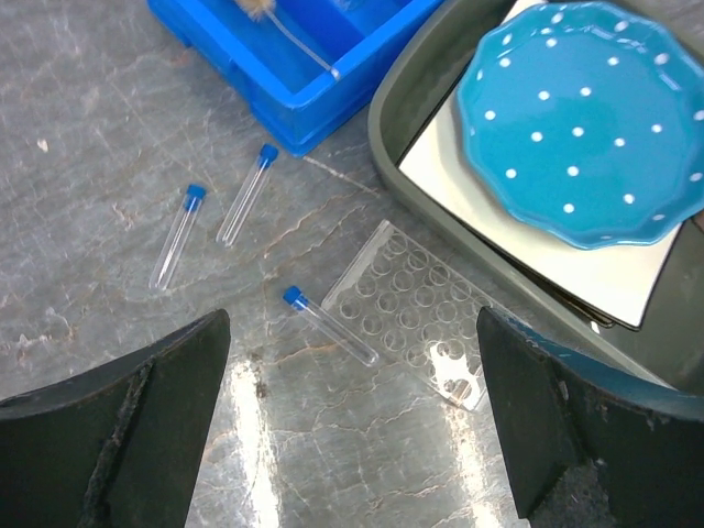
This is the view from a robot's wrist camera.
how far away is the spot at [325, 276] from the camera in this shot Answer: Looks like 33.4 cm.
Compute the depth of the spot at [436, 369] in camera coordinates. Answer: Depth: 32.6 cm.
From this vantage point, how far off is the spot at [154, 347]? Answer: Its depth is about 11.0 cm.
